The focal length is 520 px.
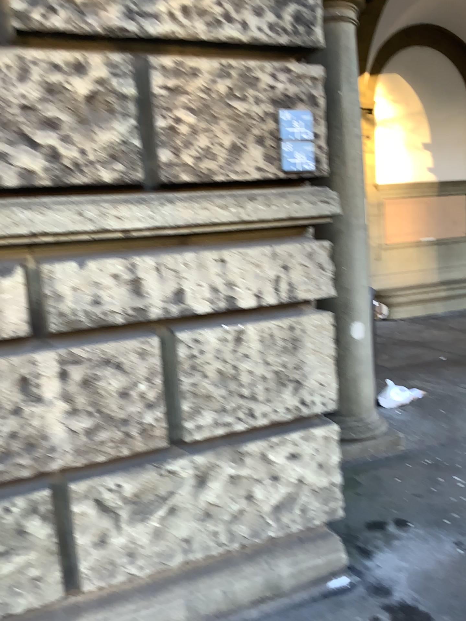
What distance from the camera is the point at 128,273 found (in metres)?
1.90

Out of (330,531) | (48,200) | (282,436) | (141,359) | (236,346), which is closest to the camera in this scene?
(48,200)

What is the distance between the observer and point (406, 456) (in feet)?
11.8

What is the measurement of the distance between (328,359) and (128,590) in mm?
1251

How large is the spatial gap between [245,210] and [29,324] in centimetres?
91

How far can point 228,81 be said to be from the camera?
1959mm

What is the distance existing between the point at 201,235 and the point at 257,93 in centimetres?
59

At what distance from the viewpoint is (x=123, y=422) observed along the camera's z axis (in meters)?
1.95

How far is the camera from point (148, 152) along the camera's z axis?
1877 mm

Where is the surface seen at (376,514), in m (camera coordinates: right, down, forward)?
(0.80, 1.14, 2.88)

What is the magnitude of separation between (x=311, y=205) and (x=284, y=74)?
20.8 inches

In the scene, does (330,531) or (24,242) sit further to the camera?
(330,531)

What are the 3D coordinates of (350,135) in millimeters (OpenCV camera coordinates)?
(770, -1152, 3370)

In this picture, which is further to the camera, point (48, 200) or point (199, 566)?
point (199, 566)

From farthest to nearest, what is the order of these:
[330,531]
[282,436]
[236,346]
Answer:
[330,531] → [282,436] → [236,346]

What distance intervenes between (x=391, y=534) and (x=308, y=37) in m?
2.41

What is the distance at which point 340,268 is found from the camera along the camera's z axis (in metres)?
3.48

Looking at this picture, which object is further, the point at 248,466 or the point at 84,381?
the point at 248,466

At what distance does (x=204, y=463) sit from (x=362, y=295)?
1970 mm

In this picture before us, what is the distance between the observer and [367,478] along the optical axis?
330 cm

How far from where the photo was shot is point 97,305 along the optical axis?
1.87 meters

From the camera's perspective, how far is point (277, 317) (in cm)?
219

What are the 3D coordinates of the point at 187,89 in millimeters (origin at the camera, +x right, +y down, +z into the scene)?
(-170, -823, 1902)
